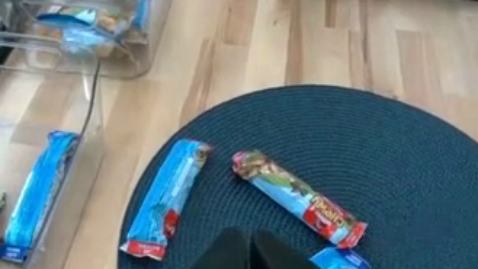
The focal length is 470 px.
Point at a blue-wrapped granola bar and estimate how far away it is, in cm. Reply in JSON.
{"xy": [47, 175], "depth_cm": 40.8}
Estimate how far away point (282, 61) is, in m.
0.539
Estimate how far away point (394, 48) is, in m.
0.557
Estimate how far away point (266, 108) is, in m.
0.491
